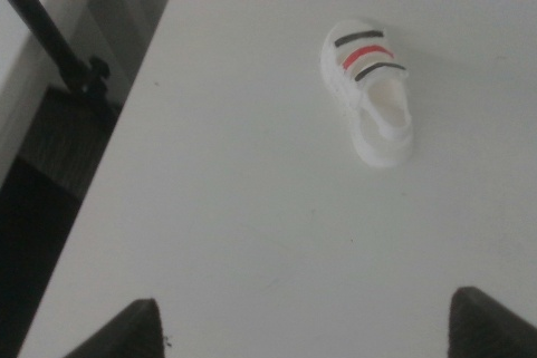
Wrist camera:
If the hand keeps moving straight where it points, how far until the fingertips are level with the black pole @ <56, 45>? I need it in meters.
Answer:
0.330
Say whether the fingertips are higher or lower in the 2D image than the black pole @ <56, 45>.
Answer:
lower
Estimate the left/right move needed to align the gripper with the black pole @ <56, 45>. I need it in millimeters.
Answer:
196 to the left
